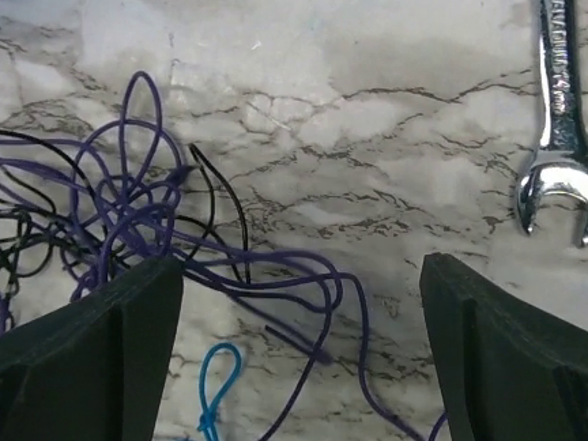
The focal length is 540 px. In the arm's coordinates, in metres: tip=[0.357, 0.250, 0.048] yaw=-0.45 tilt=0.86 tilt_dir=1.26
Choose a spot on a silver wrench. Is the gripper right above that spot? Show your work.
Silver wrench: at (565, 166)
Going straight down, the gripper lands at: (319, 252)
Offset right in the image ≈ 0.077 m
Offset up in the image ≈ 0.028 m
Image right, in the arm's axes = (cos(yaw), sin(yaw)) = (cos(-0.45), sin(-0.45)) = (0.900, -0.435)
Image up, in the arm's axes = (-sin(yaw), cos(yaw)) = (0.435, 0.900)
Move = offset right × image right + offset up × image up = 0.077 × (0.900, -0.435) + 0.028 × (0.435, 0.900) = (0.081, -0.008) m
Goal = tip + move = (0.357, 0.250) + (0.081, -0.008) = (0.438, 0.242) m
Distance to move = √(0.081² + (-0.008)²) = 0.081 m
Lined up (within 0.02 m)? 0.081 ≥ 0.02, so no
